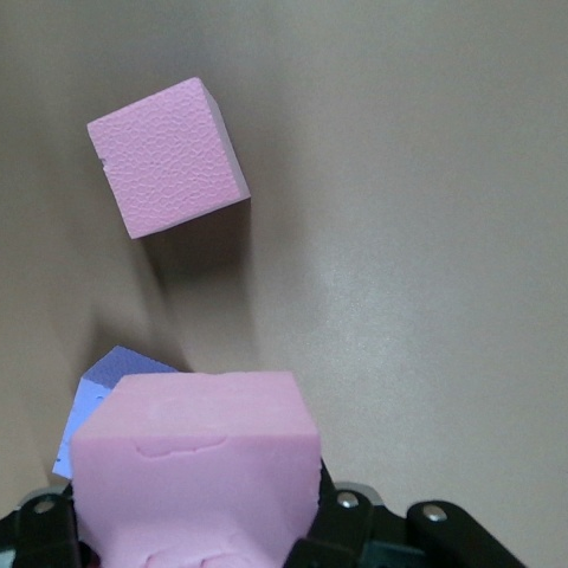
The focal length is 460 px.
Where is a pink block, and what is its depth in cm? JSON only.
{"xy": [166, 153], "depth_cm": 21.6}
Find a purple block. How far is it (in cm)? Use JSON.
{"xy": [121, 361], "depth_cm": 28.4}
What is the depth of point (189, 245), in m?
0.29
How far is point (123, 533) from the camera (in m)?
0.11
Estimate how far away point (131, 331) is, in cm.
30.3
